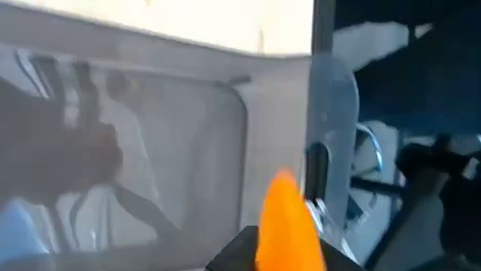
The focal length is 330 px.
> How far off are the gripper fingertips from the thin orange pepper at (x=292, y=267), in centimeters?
The gap is 3.7 cm.
